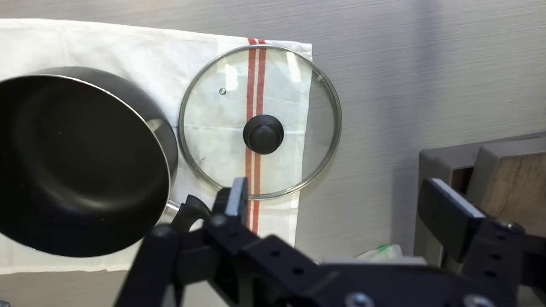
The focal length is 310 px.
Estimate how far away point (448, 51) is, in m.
0.46
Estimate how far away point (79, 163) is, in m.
0.48
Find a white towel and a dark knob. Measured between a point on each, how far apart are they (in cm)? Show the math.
White towel: pixel (158, 56), depth ≈ 43.2 cm
Dark knob: pixel (264, 130), depth ≈ 42.8 cm
Offset across the image ≈ 17.8 cm
Depth offset = 43.2 - 42.8 = 0.4 cm
Straight-line distance = √(offset across the image² + depth offset²) = √(17.8² + 0.4²) = 17.8 cm
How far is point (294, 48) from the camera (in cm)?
44.1
